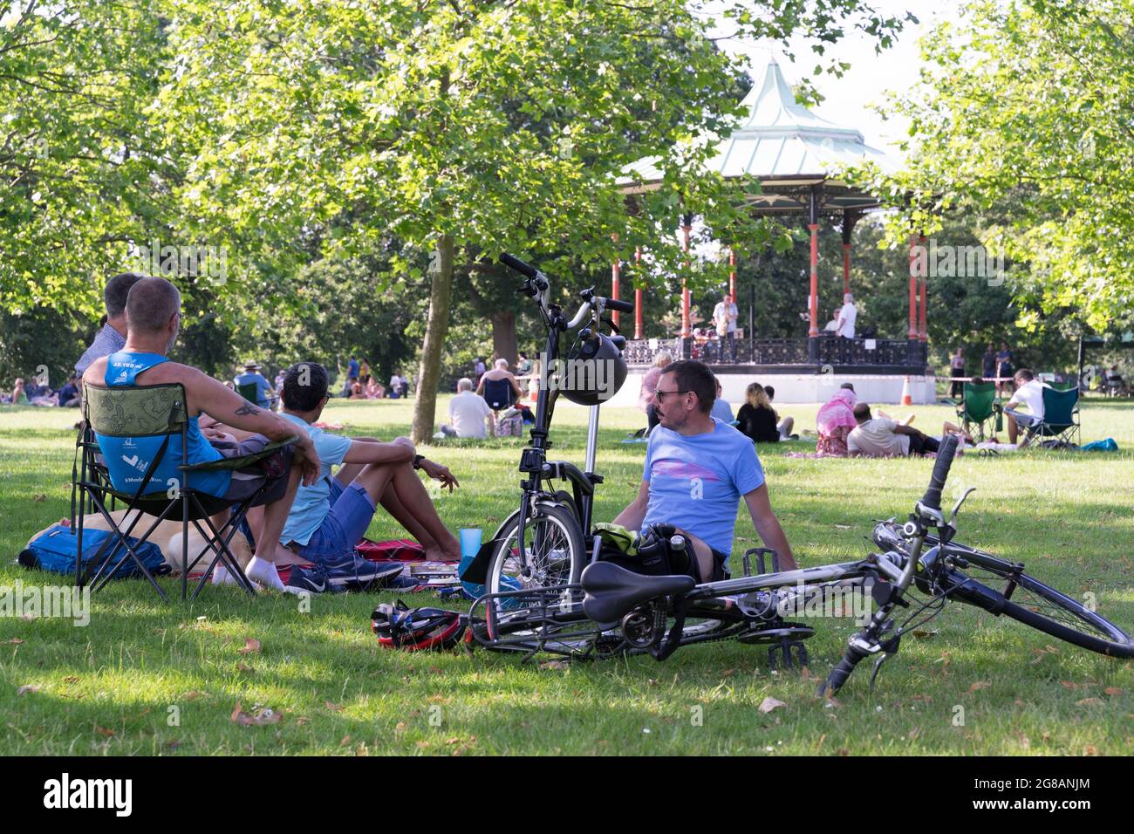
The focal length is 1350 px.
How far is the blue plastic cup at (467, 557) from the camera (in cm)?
737.1
